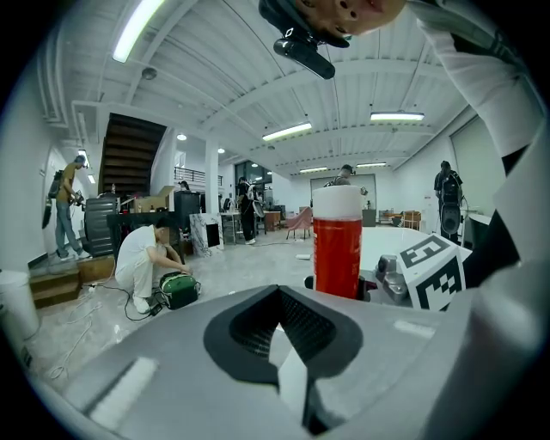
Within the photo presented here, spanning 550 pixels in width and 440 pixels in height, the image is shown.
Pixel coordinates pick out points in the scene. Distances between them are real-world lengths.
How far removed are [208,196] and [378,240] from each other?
2.992 metres

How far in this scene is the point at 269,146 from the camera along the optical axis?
10.275 ft

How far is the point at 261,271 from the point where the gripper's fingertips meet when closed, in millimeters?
1610

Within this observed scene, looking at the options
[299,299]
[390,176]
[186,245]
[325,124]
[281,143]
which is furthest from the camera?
[390,176]

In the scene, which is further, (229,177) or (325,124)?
(229,177)

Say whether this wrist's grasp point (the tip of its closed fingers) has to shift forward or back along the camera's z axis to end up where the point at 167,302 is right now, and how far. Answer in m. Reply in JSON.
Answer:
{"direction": "forward", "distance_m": 0.627}

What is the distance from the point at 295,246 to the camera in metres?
2.721

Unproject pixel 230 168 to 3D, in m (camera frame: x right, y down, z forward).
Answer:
(-2.051, -2.356, 5.558)

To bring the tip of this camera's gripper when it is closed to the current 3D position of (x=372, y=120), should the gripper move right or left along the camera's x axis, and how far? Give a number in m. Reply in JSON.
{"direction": "right", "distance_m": 2.224}

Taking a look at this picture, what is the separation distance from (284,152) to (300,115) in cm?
172.6

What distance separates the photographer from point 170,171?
2.034m

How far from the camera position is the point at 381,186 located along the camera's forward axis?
413.2 cm

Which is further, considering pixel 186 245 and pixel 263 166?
pixel 263 166

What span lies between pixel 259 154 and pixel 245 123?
1.683 m

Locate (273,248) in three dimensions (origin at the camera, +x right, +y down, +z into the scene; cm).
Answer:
(-3.9, 57.4, 257.3)

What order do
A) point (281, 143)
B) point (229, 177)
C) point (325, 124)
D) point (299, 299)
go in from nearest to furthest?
point (299, 299), point (325, 124), point (281, 143), point (229, 177)

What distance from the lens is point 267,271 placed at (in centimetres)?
158.4

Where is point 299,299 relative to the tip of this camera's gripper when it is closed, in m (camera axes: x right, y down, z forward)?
(0.009, 0.004, -0.024)

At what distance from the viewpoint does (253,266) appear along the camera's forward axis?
1746 millimetres

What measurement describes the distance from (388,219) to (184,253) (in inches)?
259.42

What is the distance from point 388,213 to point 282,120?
4.978m

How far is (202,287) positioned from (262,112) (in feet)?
10.303

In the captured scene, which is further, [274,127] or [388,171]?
[388,171]

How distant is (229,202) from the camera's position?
11.339ft

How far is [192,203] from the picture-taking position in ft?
8.100

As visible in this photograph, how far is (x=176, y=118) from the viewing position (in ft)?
5.659

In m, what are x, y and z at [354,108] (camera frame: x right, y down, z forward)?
(1.595, -2.264, 1.910)
